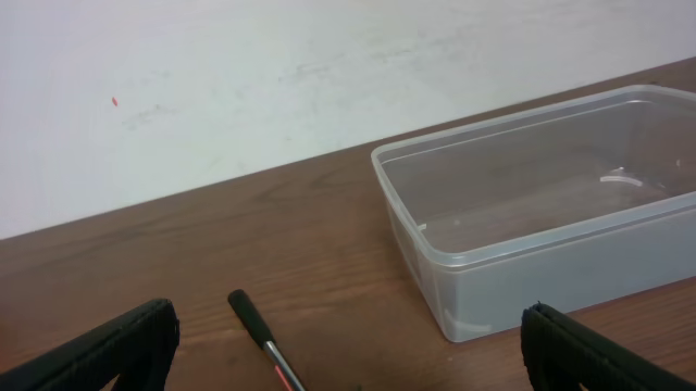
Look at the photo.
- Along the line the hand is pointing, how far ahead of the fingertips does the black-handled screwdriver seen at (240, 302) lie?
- 0.191 metres
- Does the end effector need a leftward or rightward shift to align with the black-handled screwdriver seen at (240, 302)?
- left
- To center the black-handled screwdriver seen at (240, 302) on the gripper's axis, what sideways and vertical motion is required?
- 0.106 metres left, 0.172 metres down
